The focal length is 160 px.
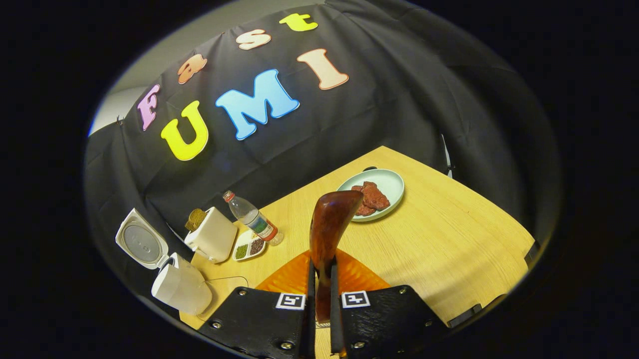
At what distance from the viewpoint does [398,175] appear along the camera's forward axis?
386mm

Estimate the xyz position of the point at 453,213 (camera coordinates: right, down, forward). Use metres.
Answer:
(0.263, 0.072, 0.233)

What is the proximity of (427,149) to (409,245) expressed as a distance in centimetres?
62.3

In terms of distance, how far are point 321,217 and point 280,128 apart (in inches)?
28.05

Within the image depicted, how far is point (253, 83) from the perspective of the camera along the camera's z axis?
23.35 inches

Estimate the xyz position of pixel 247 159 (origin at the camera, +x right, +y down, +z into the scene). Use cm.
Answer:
(-36.8, -12.5, 75.0)

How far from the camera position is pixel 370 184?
0.429 meters

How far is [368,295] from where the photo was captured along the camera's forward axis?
2.40 inches

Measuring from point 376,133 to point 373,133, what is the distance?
1.9cm

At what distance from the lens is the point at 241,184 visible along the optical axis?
0.800m

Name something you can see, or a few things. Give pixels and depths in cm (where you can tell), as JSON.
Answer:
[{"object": "plastic bottle", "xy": [251, 217], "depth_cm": 39.5}, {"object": "wooden table", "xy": [450, 239], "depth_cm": 19.8}, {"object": "dark wooden spoon", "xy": [332, 224], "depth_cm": 8.9}, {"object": "rice cooker", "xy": [182, 289]}]

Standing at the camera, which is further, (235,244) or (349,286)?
(235,244)

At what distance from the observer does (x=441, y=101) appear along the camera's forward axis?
445 mm

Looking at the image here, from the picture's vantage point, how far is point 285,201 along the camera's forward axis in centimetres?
65.8

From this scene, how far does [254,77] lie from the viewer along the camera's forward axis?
57.9 centimetres

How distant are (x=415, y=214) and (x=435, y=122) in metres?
0.551

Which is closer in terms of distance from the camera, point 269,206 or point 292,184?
point 269,206
